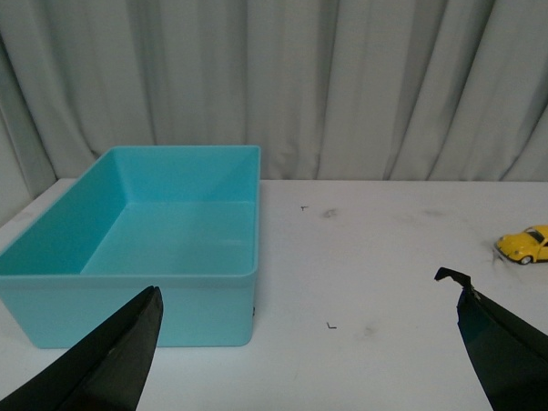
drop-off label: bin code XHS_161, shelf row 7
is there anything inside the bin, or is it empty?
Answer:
the bin looks empty.
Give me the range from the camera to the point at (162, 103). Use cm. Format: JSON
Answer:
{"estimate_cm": 61.8}
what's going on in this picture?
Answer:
a robot gripper is over a white table with a blue bin on the left and a small yellow toy car at the right edge, in front of a grey curtain.
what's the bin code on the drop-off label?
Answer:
XHS_161
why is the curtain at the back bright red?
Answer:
it's not red, it's grey
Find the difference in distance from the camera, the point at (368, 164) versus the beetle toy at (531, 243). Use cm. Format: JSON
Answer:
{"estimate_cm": 17.1}
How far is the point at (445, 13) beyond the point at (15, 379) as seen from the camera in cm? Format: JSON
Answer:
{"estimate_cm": 20.9}
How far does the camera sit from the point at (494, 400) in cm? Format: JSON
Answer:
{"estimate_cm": 8.6}
